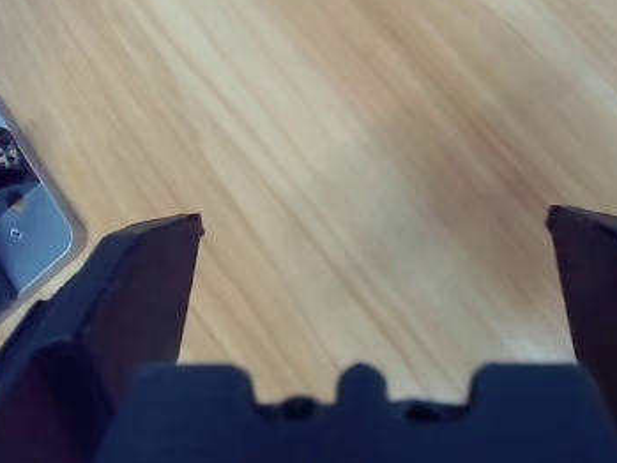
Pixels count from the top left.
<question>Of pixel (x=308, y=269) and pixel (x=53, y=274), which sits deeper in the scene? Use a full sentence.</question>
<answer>Comparing how far pixel (x=308, y=269) and pixel (x=53, y=274) are from the camera, the farther is pixel (x=53, y=274).</answer>
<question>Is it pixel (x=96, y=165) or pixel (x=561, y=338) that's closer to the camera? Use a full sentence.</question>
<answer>Measured from the camera, the closer of pixel (x=96, y=165) and pixel (x=561, y=338) is pixel (x=561, y=338).</answer>
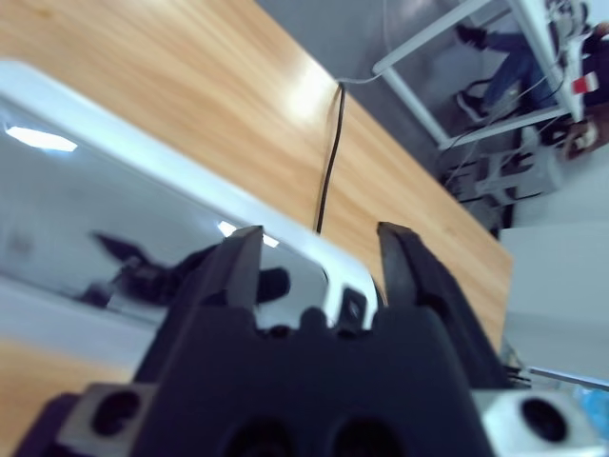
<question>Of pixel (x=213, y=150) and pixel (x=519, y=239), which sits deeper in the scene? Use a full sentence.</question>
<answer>Comparing how far pixel (x=213, y=150) and pixel (x=519, y=239) are from the camera, the farther is pixel (x=519, y=239).</answer>
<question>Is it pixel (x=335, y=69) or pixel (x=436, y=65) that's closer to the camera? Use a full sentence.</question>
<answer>Measured from the camera, the closer of pixel (x=335, y=69) and pixel (x=436, y=65) is pixel (x=335, y=69).</answer>
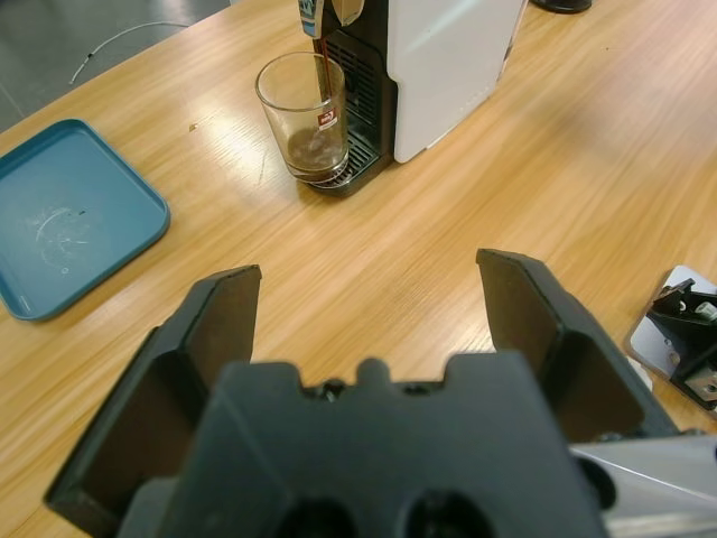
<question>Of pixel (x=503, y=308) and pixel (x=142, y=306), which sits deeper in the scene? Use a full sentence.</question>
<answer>Comparing how far pixel (x=503, y=308) and pixel (x=142, y=306) are from the camera, the farther is pixel (x=142, y=306).</answer>
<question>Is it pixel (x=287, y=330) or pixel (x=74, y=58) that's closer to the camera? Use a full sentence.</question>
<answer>Measured from the camera, the closer of pixel (x=287, y=330) and pixel (x=74, y=58) is pixel (x=287, y=330).</answer>
